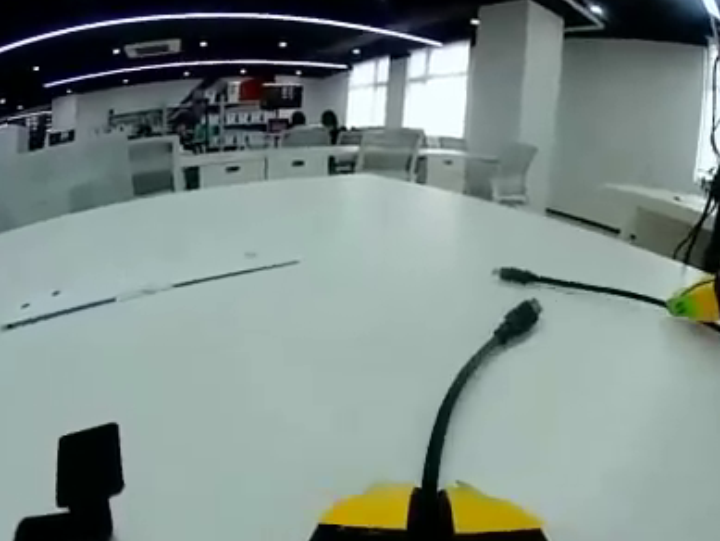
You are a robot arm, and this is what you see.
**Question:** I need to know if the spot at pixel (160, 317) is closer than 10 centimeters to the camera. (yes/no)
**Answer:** No

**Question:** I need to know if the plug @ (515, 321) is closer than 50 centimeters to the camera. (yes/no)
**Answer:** Yes

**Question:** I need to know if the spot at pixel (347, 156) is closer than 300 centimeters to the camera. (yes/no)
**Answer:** Yes

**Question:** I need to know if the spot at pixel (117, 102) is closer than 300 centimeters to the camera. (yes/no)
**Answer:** No

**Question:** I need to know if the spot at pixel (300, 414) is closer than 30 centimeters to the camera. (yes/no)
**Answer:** Yes

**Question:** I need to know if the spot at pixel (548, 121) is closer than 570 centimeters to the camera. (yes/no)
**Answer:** Yes

